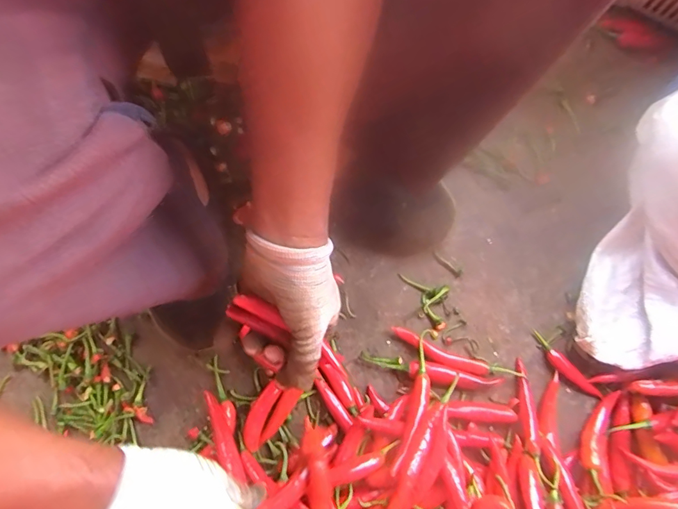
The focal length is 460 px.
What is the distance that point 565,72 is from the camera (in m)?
0.603

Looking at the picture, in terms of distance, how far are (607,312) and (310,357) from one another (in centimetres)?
35.1

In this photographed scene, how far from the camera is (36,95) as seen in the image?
0.603 ft

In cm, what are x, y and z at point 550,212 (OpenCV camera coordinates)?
(26.1, -5.2, 57.0)

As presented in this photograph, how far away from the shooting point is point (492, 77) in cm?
35.7

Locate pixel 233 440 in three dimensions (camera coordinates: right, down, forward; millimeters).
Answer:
(-111, 196, 484)

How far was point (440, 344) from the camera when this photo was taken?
1.743 feet

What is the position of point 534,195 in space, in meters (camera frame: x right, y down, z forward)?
(0.243, -0.073, 0.574)

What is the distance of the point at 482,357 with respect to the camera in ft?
1.728

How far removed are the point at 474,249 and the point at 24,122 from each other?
18.81 inches

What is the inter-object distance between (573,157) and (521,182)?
0.242 feet

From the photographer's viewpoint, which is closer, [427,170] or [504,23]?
[504,23]

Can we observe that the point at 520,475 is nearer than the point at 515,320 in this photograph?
Yes

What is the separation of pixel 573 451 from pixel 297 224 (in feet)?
1.333

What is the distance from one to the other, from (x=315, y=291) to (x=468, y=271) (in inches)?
10.37

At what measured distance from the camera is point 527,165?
57.8cm

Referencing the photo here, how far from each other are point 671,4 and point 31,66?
708 mm

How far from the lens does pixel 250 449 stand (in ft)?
1.592

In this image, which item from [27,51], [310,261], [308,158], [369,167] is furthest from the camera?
[369,167]

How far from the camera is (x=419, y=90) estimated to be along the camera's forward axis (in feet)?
1.361

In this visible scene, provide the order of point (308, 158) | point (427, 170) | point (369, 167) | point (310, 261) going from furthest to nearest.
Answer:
point (369, 167), point (427, 170), point (310, 261), point (308, 158)

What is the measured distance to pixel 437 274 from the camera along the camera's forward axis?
54.9cm

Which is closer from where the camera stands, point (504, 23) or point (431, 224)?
point (504, 23)
